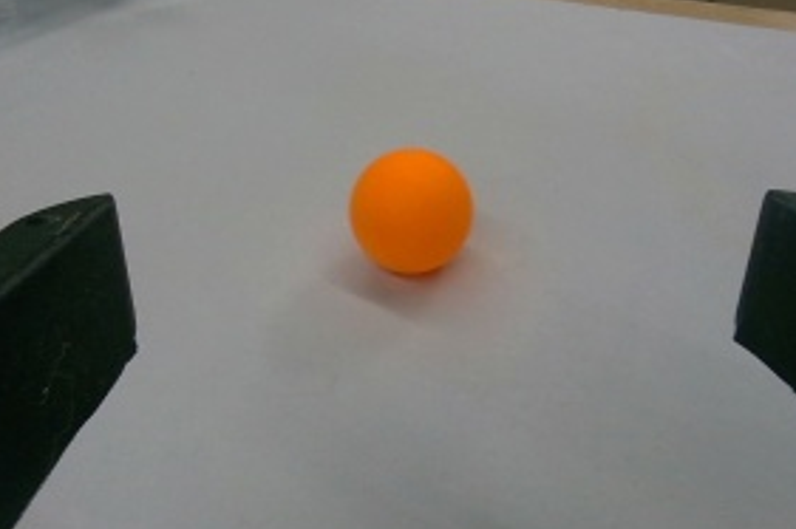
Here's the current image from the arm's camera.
The small smooth orange ball width in inches? Digits only.
1.5
